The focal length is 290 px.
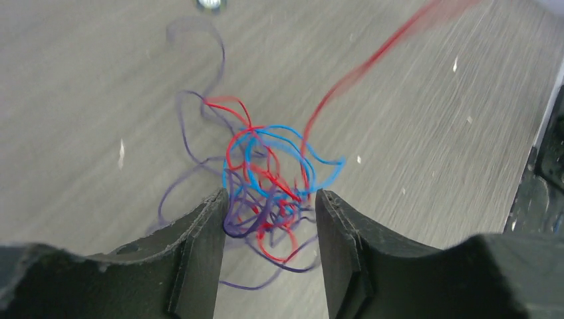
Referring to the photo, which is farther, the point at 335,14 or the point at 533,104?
the point at 533,104

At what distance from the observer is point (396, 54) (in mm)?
392

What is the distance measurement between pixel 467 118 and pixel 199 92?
0.349 metres

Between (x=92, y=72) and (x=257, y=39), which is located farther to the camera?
(x=257, y=39)

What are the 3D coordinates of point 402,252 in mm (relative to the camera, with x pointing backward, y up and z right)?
(-67, -22, 28)

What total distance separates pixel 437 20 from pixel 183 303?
519mm

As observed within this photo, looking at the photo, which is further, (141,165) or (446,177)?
(446,177)

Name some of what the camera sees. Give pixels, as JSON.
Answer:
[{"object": "tangled cables", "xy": [266, 175]}, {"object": "taut red strand", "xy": [372, 60]}]

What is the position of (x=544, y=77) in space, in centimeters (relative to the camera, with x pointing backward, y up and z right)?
(-45.7, 13.3, 42.1)

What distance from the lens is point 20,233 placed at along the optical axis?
0.737ft

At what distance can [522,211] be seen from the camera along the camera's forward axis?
0.354 m

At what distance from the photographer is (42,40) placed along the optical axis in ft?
0.916

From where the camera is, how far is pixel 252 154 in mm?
293

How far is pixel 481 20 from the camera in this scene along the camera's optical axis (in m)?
0.468

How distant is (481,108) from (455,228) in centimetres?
18.7

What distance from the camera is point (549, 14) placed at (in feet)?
1.713

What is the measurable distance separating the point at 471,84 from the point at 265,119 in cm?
31.3

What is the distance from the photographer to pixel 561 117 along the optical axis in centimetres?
42.1
